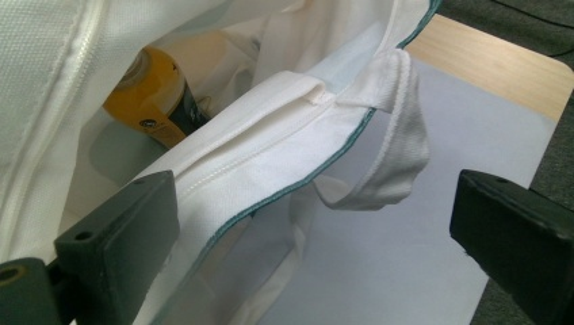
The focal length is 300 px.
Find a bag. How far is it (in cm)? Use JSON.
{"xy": [307, 110], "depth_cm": 11.9}
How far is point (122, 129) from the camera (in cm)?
33.5
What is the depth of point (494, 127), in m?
0.303
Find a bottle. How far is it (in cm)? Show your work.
Pixel: (150, 102)
Opposite edges: (142, 131), (182, 74)
Apparent size = √((182 − 142)² + (131 − 74)²) = 70 px
True size ≈ 4.9 cm
Distance = focal length × true size / apparent size = 300 × 4.9 / 70 = 21.0 cm
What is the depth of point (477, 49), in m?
0.354
